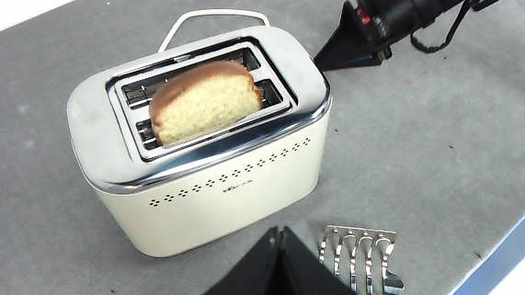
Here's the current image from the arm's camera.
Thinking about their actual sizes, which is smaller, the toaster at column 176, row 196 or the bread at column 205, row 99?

The bread

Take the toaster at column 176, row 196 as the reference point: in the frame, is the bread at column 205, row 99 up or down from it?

Up

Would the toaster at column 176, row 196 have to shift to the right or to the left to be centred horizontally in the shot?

Right

